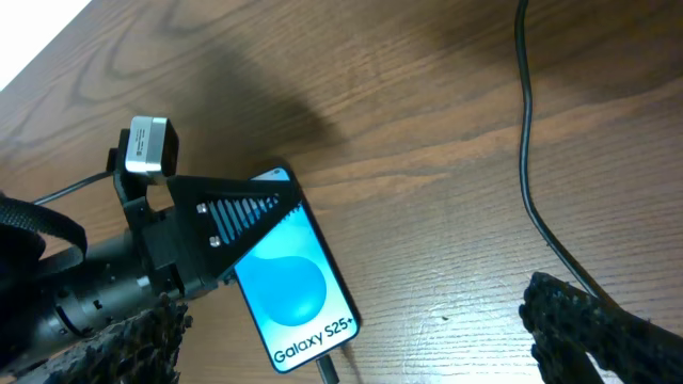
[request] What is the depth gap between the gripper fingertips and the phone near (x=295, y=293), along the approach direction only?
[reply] around 16.1 cm
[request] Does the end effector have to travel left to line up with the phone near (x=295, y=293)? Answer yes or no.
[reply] yes
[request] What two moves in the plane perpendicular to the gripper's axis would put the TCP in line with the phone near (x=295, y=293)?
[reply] 3.8 cm to the left, 13.3 cm down
